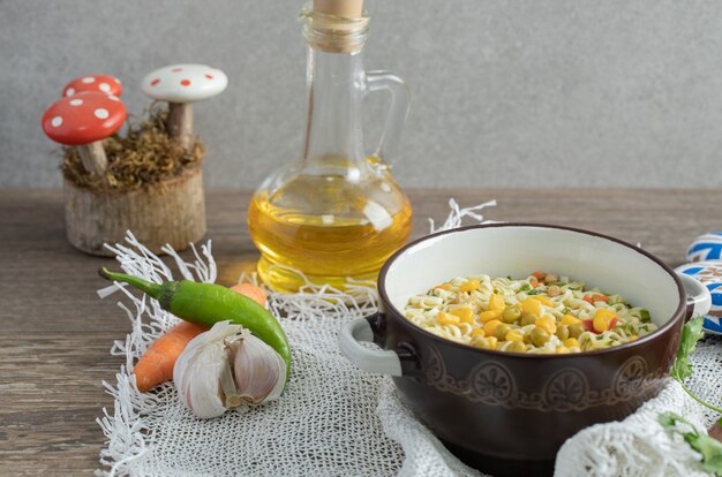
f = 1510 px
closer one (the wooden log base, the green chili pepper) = green chili pepper
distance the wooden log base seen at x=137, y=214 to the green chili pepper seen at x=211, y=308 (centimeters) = 14.4
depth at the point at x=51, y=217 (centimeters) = 93.1
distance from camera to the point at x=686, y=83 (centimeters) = 100.3
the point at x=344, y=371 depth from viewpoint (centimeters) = 72.6
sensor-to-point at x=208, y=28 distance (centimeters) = 95.9
